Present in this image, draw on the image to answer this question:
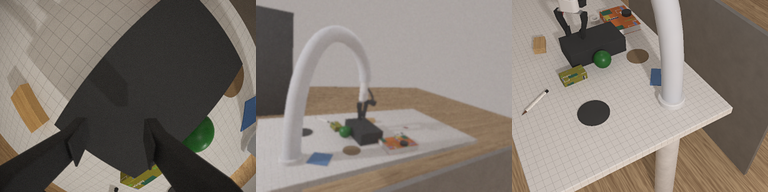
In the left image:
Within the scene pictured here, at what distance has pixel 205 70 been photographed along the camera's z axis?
108mm

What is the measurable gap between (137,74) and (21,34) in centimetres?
23.7

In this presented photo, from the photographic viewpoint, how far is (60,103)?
0.589ft

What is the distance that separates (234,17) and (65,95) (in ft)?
1.220

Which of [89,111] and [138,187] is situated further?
[138,187]

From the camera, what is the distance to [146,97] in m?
0.113

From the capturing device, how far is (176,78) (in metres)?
0.109

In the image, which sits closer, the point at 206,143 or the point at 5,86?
the point at 206,143

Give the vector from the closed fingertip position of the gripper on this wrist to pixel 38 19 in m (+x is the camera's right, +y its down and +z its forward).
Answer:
(-0.147, -0.165, 0.039)

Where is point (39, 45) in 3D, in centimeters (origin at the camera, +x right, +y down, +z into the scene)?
(-15.1, -8.6, 15.4)

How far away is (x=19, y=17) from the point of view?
0.440 ft

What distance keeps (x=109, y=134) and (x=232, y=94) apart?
243 mm

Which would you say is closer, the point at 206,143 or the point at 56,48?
the point at 206,143

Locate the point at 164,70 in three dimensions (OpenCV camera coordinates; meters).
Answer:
(0.034, -0.024, 0.107)

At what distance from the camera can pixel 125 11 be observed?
5.84 inches

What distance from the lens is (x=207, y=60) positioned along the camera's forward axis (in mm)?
105

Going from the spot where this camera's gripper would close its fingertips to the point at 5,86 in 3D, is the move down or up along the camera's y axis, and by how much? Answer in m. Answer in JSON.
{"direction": "up", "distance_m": 0.049}

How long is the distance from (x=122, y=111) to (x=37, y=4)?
9.85 inches

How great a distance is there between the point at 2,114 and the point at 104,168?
289mm

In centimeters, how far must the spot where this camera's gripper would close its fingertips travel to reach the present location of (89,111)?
3.3

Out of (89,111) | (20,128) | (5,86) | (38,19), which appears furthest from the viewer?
(20,128)

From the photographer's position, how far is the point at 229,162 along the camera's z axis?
0.783 ft

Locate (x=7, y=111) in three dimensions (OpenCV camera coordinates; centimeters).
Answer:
(-28.5, 3.6, 18.1)

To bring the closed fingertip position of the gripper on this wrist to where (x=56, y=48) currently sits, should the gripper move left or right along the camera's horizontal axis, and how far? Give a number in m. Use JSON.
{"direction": "left", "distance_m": 0.103}

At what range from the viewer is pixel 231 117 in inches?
7.78

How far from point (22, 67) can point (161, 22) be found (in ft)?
0.781

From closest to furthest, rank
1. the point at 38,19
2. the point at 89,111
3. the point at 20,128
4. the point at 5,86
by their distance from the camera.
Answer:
the point at 89,111
the point at 38,19
the point at 5,86
the point at 20,128
